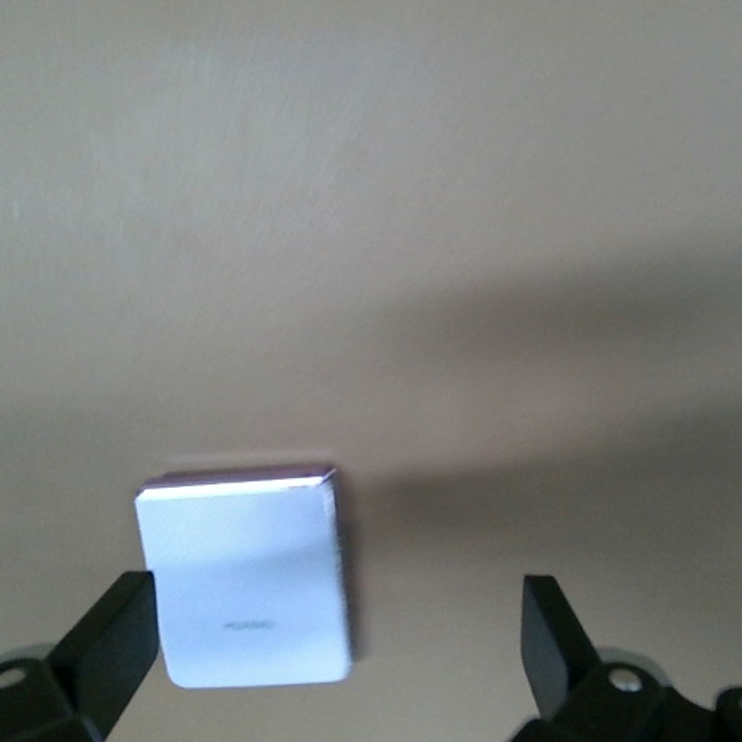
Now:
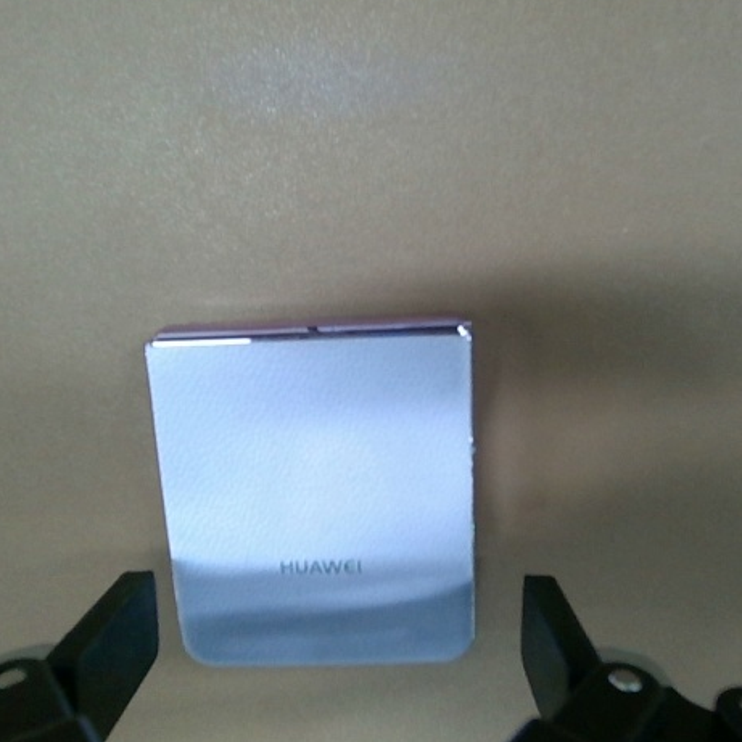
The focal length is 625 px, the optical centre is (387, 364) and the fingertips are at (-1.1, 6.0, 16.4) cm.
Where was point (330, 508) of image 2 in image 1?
[252, 589]
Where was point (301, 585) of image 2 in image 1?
[238, 636]
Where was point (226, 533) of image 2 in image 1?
[189, 606]
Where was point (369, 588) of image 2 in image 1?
[280, 638]
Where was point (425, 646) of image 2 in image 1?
[319, 673]
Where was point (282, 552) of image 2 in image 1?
[224, 616]
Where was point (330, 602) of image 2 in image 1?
[257, 647]
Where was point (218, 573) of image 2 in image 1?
[185, 630]
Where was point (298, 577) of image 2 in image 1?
[236, 631]
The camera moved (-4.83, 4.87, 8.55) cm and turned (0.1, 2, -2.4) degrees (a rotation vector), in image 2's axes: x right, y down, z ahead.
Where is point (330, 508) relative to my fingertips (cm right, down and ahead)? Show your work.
In image 1: (252, 589)
Lens distortion: small
Without the rotation = (252, 589) rotated by (-0.1, -2, 2.4) degrees = (219, 586)
Disparity in x = 219 − 330 = -111 px
Pixels from centre = 219 − 387 = -168 px
Depth = (focal length × move right − pixels from centre × move ahead) ÷ disparity = (625 × (-4.83) − (-168) × 8.55) ÷ (-111) = (-3018.75 − (-1436.4)) ÷ (-111) = -1582.35 ÷ (-111) = 14.3 cm
Right of the camera = (x − centre x) × depth ÷ focal length = (330 − 387) × 14.3 ÷ 625 = -1.3 cm
Down from the camera = (y − centre y) × depth ÷ focal length = (508 − 364) × 14.3 ÷ 625 = 3.3 cm
Offset = (right, down, depth) − fingertips = (-1.3, 3.3, 14.3) − (-1.1, 6.0, 16.4) = (-0.2, -2.7, -2.1) cm
Would the fingertips close on that exact spot? no
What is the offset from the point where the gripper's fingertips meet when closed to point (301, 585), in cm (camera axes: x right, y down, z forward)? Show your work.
In image 1: (238, 636)
Lens distortion: small
Without the rotation = (238, 636) rotated by (-0.1, -2, 2.4) degrees = (203, 633)
Disparity in x = 203 − 301 = -98 px
Pixels from centre = 203 − 387 = -184 px
Depth = (focal length × move right − pixels from centre × move ahead) ÷ disparity = (625 × (-4.83) − (-184) × 8.55) ÷ (-98) = (-3018.75 − (-1573.2)) ÷ (-98) = -1445.55 ÷ (-98) = 14.8 cm
Right of the camera = (x − centre x) × depth ÷ focal length = (301 − 387) × 14.8 ÷ 625 = -2.0 cm
Down from the camera = (y − centre y) × depth ÷ focal length = (585 − 364) × 14.8 ÷ 625 = 5.2 cm
Offset = (right, down, depth) − fingertips = (-2.0, 5.2, 14.8) − (-1.1, 6.0, 16.4) = (-0.9, -0.8, -1.6) cm
Would the fingertips close on that exact spot? yes
